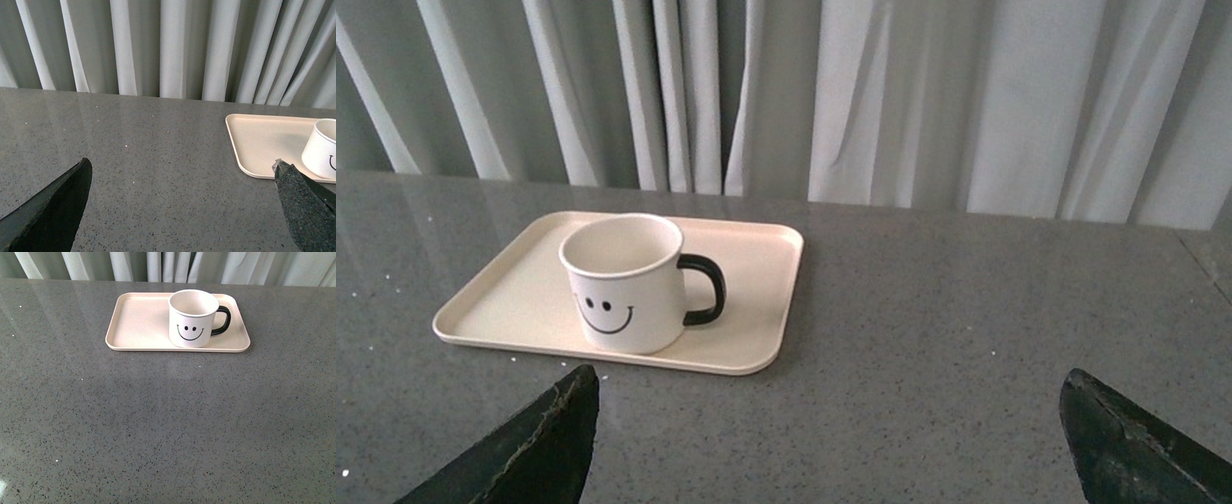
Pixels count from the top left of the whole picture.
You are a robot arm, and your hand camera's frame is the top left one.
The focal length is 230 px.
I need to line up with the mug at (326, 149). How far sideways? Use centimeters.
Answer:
28.5 centimeters right.
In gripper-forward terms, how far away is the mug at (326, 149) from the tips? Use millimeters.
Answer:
Approximately 240 millimeters.
